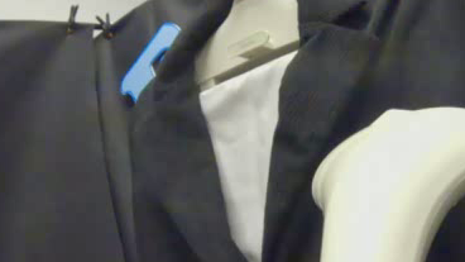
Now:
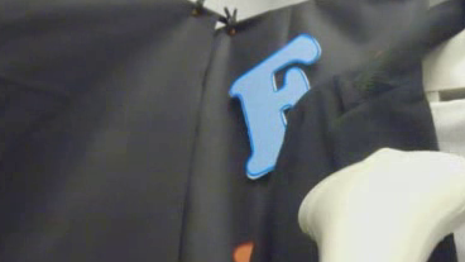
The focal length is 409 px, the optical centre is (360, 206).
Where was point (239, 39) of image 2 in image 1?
[117, 40]
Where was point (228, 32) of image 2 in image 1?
[106, 36]
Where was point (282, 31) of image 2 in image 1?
[149, 22]
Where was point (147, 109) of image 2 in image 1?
[55, 131]
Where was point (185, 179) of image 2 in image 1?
[106, 179]
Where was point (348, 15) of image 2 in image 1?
out of view
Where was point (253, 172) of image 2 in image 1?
hidden
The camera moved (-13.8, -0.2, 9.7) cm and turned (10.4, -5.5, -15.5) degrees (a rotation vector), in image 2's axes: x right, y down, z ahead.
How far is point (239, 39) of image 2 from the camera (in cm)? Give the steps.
In image 1: (117, 40)
Lens distortion: too large to triangulate
Depth ≈ 99.4 cm
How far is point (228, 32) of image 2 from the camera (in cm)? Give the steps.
In image 1: (106, 36)
Lens distortion: too large to triangulate
Depth ≈ 99.8 cm
